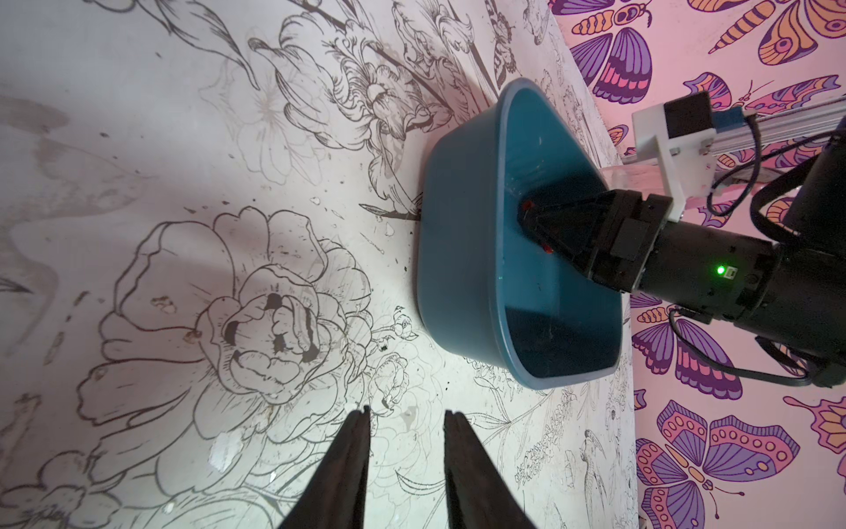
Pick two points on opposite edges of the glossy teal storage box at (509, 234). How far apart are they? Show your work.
Physical size ≈ 13.4 cm
Endpoints: (492, 107), (531, 388)
Apparent size = √((531 − 492)² + (388 − 107)²) = 284 px
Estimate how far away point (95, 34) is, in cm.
9.7
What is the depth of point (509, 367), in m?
0.137
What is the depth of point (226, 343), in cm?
11.6
